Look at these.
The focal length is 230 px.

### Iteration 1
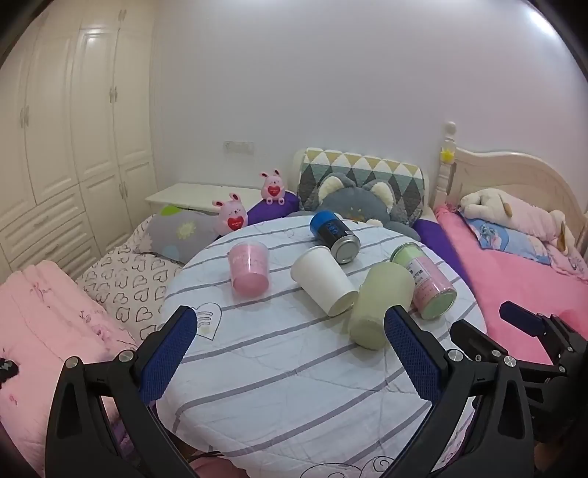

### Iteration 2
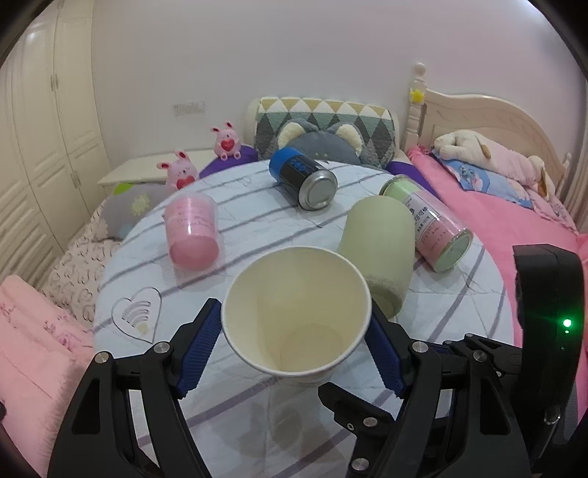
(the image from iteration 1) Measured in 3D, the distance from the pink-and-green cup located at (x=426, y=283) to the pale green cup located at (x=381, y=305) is 10.2 cm.
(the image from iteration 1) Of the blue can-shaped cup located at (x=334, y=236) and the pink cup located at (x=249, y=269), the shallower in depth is the pink cup.
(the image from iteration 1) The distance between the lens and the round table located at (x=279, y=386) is 21.0 cm.
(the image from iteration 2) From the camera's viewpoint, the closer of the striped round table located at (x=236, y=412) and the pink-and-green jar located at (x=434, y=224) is the striped round table.
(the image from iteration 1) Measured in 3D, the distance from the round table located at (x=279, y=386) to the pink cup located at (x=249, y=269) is 16.5 cm.
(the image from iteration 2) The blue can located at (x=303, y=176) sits 29.1 cm from the camera.
